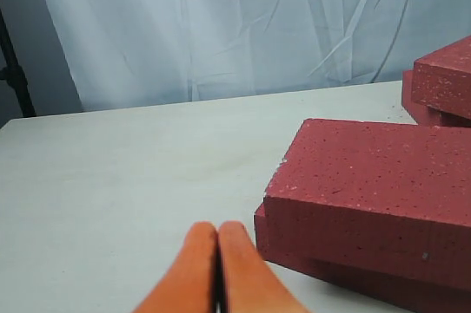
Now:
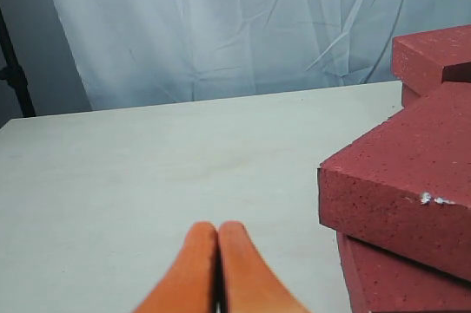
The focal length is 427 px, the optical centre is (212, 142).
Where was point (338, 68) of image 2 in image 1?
[341, 74]
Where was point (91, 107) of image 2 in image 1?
[91, 109]
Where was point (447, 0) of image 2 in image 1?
[451, 4]
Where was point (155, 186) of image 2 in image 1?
[153, 190]
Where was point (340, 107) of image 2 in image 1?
[341, 112]
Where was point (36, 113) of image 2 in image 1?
[36, 113]
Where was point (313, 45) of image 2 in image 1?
[314, 48]
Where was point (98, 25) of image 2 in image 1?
[98, 26]
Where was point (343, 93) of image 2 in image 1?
[345, 97]
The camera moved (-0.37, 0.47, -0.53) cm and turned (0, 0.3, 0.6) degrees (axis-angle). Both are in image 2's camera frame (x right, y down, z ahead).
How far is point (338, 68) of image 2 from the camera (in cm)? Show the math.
Match in image 1: (341, 74)
Lens distortion: small
With the camera's turn undone = (341, 74) rotated by (0, -0.3, -0.6) degrees = (338, 73)
Shift in y = 73 - 68 = 5 px, too small to triangulate
Depth ~ 69.4 cm
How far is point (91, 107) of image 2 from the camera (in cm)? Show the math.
Match in image 1: (91, 109)
Lens distortion: small
With the camera's turn undone = (91, 109) rotated by (0, -0.3, -0.6) degrees = (88, 110)
Shift in x = 88 - 91 = -3 px, too small to triangulate
Depth ~ 78.3 cm
